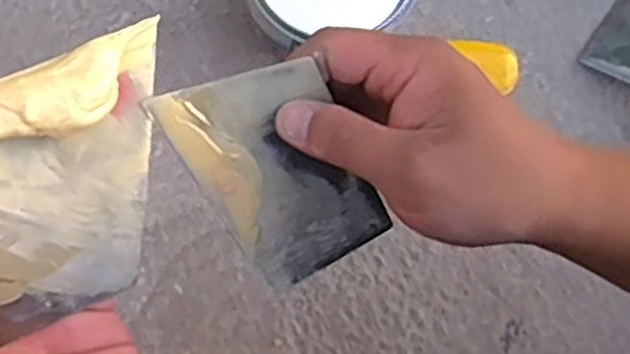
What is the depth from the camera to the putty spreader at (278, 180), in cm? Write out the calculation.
Edges: (228, 76), (335, 261)
Actual span parallel to the image plane ≈ 10.0 cm
Apparent span = √((335 − 228)² + (261 − 76)²) = 214 px
Focal length ≈ 750 px
Depth = focal length × actual span / apparent span = 750 × 10.0 / 214 = 35.0 cm
